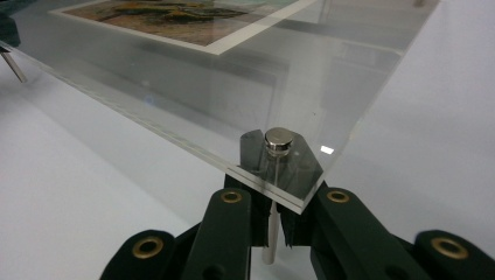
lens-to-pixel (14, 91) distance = 25 cm
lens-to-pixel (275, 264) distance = 10 cm
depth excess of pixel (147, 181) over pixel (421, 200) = 4 cm
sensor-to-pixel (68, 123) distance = 21 cm
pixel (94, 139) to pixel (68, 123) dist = 4 cm
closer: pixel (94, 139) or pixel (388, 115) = pixel (388, 115)
